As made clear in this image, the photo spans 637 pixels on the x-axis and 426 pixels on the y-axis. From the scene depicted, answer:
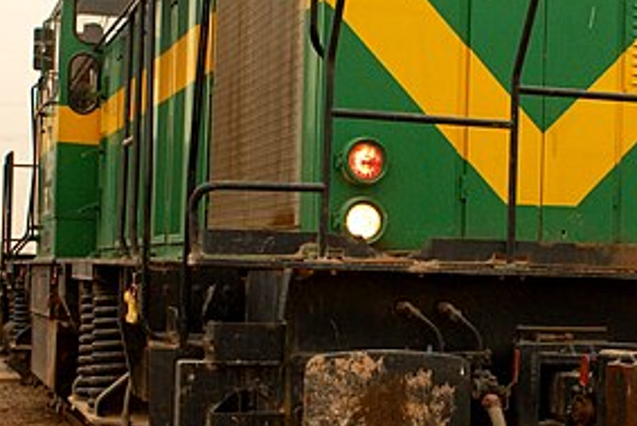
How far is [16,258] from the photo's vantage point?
12440 mm

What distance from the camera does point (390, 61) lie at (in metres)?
4.92

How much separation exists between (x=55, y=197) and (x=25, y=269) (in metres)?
2.09

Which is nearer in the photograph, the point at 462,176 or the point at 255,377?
the point at 255,377

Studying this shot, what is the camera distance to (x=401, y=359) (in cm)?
377

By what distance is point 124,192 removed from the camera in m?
6.39

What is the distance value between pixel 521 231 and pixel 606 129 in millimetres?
549

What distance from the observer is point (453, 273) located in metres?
4.04

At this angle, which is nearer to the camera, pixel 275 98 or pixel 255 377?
pixel 255 377

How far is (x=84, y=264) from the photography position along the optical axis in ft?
24.8

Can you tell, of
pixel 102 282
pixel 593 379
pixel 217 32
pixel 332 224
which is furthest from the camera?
pixel 102 282

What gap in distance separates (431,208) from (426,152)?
0.21 m

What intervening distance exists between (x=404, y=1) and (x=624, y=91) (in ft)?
3.33

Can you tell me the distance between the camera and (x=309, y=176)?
4.89m

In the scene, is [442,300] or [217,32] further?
[217,32]

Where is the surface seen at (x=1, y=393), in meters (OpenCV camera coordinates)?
(-3.19, 1.82, 13.67)

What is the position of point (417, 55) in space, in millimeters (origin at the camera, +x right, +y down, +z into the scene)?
(369, -587, 4953)

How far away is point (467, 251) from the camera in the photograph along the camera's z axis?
4.09 metres

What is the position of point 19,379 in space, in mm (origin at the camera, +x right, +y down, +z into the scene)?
(-3241, 1810, 14709)

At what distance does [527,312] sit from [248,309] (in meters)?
0.96

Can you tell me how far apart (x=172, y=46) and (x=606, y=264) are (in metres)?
3.39

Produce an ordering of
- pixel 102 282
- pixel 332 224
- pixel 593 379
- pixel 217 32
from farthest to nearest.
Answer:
1. pixel 102 282
2. pixel 217 32
3. pixel 332 224
4. pixel 593 379

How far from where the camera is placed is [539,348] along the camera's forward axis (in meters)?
4.19
